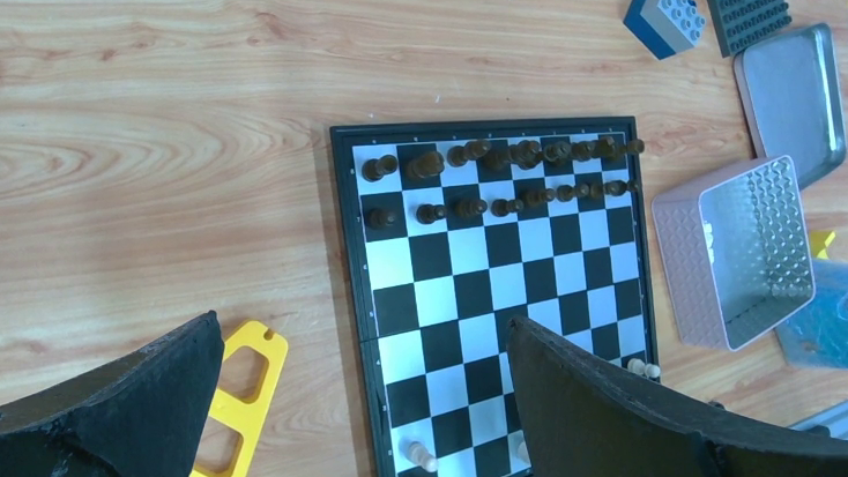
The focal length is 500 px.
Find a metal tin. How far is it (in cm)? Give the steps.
Pixel: (787, 72)
Endpoints: (779, 36), (812, 182)
Size in pixels = √((812 - 779)² + (182 - 36)²) = 150 px
Actual size ≈ 19.0 cm
Depth = focal length · actual size / size in pixels = 500 · 19.0 / 150 = 63.3 cm
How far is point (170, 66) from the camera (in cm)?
33.5
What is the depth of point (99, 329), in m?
0.320
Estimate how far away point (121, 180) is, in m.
0.324
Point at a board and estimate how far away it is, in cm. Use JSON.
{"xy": [549, 262], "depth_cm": 44.1}
